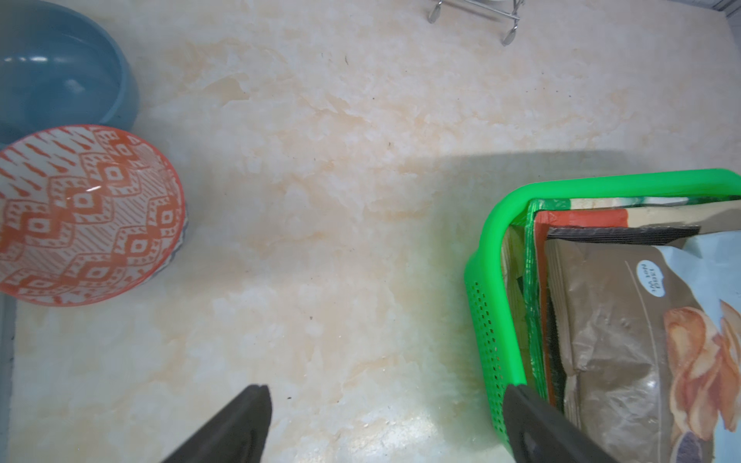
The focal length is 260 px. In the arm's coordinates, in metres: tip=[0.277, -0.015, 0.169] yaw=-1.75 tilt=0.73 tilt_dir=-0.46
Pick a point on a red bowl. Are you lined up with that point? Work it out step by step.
Red bowl: pixel (88, 216)
Where the gripper would land if it went straight down: (339, 340)
Offset right in the image ≈ -0.194 m
Offset up in the image ≈ 0.093 m
Image right, in the arm's axes = (cos(yaw), sin(yaw)) = (cos(-1.75), sin(-1.75)) = (-0.178, -0.984)
Image up, in the arm's axes = (-sin(yaw), cos(yaw)) = (0.984, -0.178)
Move = offset right × image right + offset up × image up = -0.194 × (-0.178, -0.984) + 0.093 × (0.984, -0.178) = (0.126, 0.174) m
New position = tip + move = (0.277, -0.015) + (0.126, 0.174) = (0.403, 0.159) m
Distance to move = √(0.126² + 0.174²) = 0.215 m
Lined up (within 0.02 m)? 0.215 ≥ 0.02, so no
